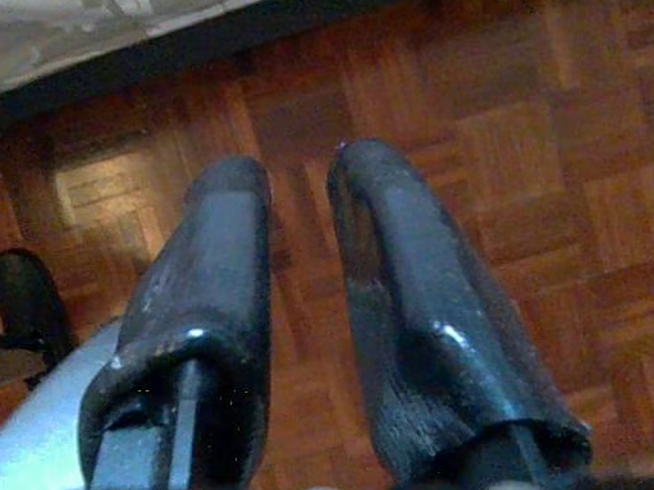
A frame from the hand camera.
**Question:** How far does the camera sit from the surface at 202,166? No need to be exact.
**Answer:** 26 inches or so.

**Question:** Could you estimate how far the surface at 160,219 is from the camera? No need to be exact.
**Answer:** Somewhere near 26 inches.

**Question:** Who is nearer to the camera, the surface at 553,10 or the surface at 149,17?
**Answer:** I'd say the surface at 149,17.

